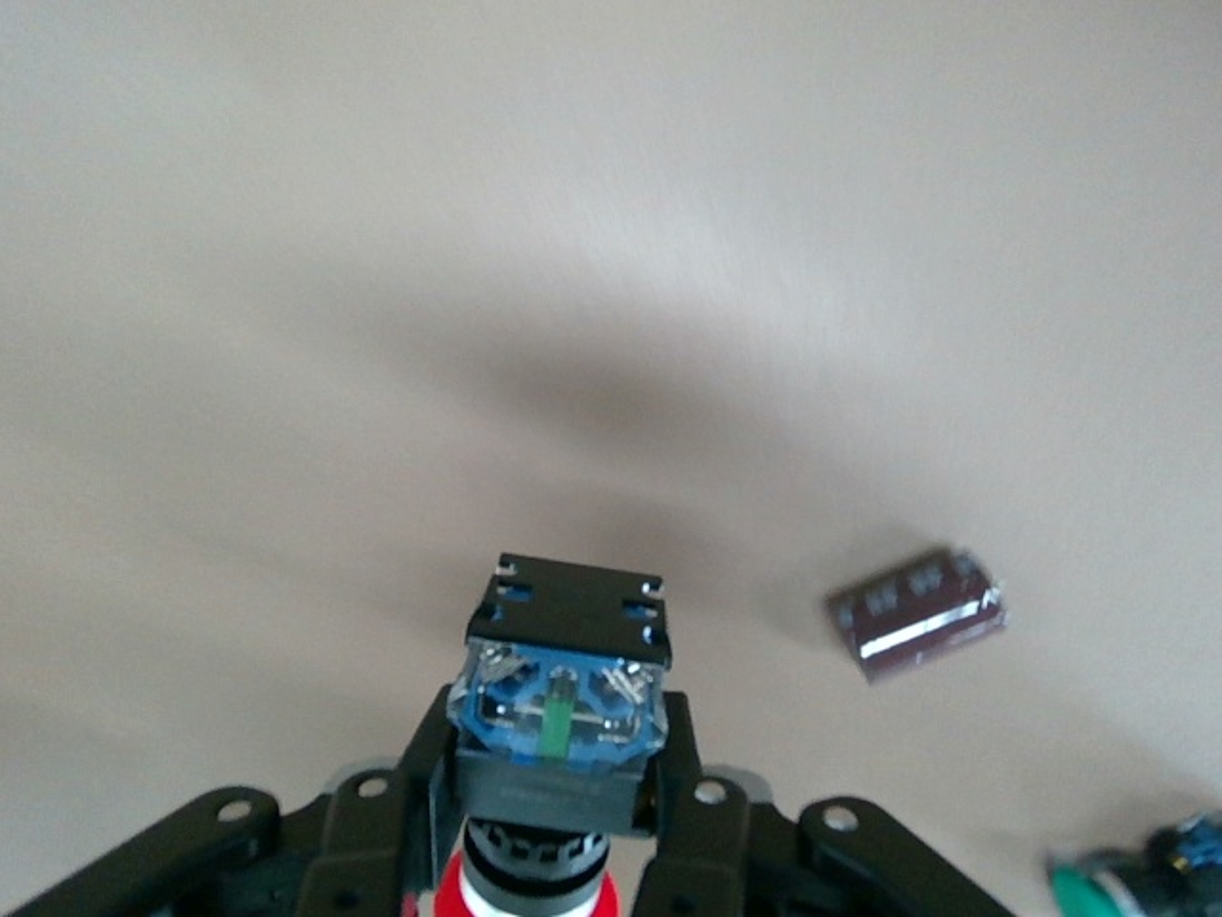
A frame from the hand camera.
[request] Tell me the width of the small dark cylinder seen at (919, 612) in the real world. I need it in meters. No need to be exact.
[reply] About 0.03 meters across.
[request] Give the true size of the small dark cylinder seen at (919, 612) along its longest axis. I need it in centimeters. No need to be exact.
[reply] Roughly 5 centimeters.
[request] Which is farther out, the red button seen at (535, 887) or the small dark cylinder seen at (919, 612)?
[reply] The small dark cylinder is farther.
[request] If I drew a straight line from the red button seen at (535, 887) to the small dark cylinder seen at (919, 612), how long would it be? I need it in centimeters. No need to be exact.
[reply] 16 centimeters or so.
